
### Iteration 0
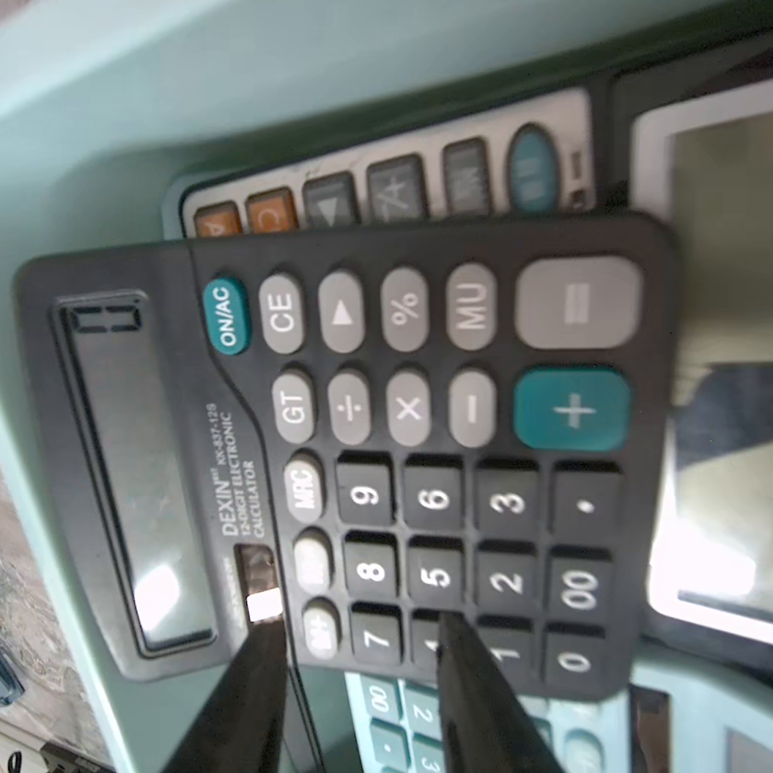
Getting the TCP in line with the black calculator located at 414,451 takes 1.1 cm right and 1.8 cm up.
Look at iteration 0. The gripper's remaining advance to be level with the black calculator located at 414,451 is 3.4 cm.

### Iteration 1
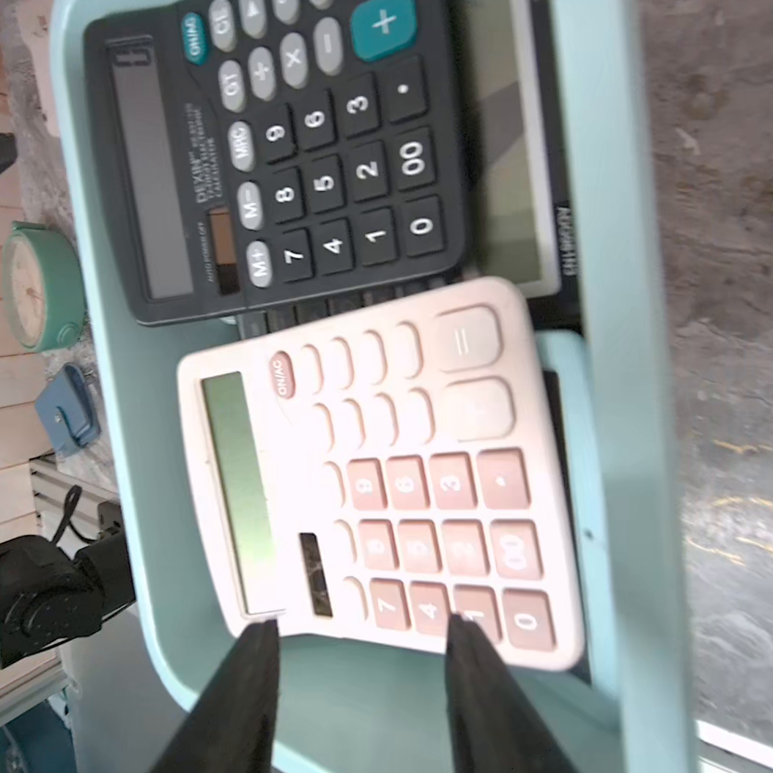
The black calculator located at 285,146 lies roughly 15.9 cm from the fingertips.

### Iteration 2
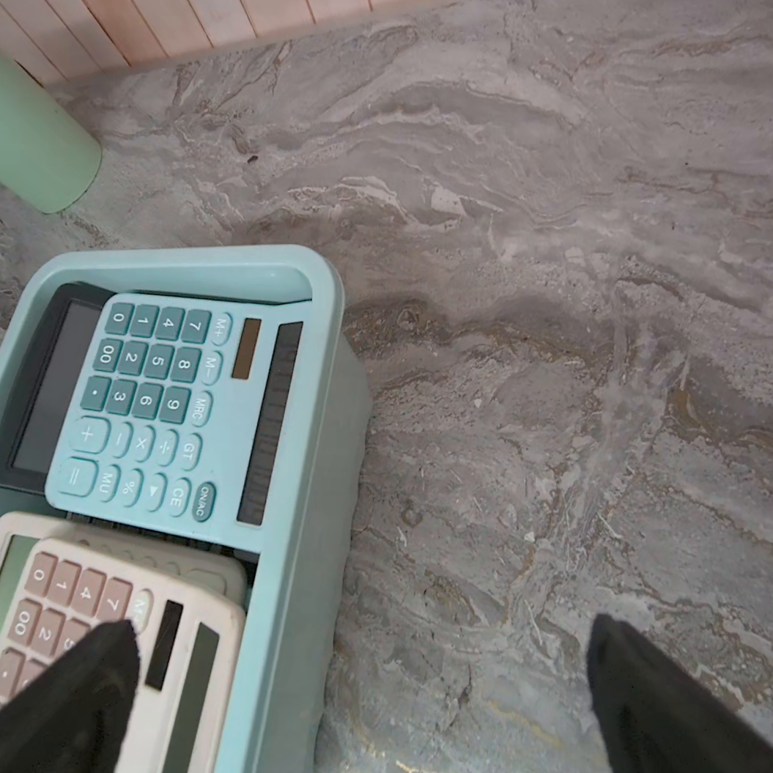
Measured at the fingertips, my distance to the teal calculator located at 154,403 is 21.0 cm.
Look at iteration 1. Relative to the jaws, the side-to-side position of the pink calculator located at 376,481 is 0.2 cm right.
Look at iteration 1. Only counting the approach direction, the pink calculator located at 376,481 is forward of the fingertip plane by 8.1 cm.
